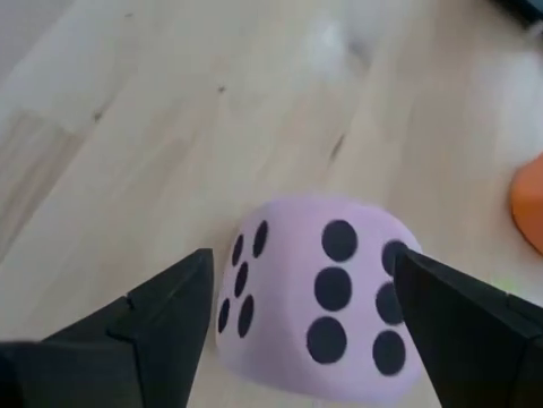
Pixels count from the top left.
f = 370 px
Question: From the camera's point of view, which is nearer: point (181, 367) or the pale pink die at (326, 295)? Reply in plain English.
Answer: Should be point (181, 367).

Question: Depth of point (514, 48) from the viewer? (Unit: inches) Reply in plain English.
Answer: Depth: 15.1 in.

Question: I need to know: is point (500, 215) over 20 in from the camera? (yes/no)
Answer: no

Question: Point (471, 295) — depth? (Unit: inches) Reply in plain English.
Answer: Roughly 2.9 in.

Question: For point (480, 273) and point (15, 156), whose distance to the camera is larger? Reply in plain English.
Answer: The more distant is point (480, 273).

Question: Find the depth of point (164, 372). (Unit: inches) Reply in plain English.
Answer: 2.8 in from the camera.

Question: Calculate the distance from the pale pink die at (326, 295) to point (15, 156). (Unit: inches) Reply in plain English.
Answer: I'd say 6.4 in.

